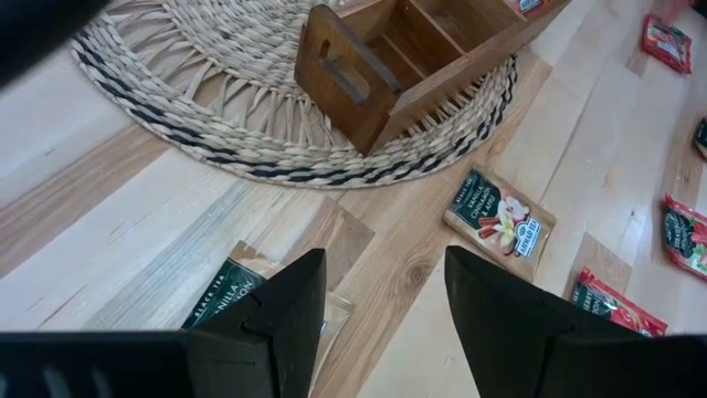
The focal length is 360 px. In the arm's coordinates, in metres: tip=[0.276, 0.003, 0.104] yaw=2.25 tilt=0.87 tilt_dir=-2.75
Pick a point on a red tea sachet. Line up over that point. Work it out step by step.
Red tea sachet: at (683, 221)
Going straight down, the gripper lands at: (313, 319)
Gap right in the image ≈ 0.313 m
Gap up in the image ≈ 0.092 m
Image right, in the arm's axes = (cos(yaw), sin(yaw)) = (cos(2.25), sin(2.25)) = (-0.628, 0.778)
Image up, in the arm's axes = (-sin(yaw), cos(yaw)) = (-0.778, -0.628)
Move = gap right · image right + gap up · image up = 0.313 · (-0.628, 0.778) + 0.092 · (-0.778, -0.628) = (-0.268, 0.186) m
Goal = tip + move = (0.276, 0.003) + (-0.268, 0.186) = (0.008, 0.189) m
Length of the move = √((-0.268)² + 0.186²) = 0.326 m
Lined up to begin with (within 0.02 m)? 0.326 ≥ 0.02, so no
